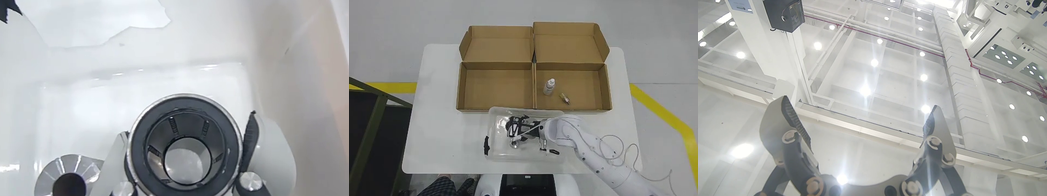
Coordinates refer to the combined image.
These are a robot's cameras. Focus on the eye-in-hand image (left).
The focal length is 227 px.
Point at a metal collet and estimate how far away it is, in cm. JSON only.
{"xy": [45, 176], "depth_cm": 11.7}
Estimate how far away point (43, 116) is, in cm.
17.6
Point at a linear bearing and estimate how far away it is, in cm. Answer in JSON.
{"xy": [140, 158], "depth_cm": 10.0}
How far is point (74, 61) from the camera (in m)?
0.161
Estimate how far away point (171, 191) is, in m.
0.095
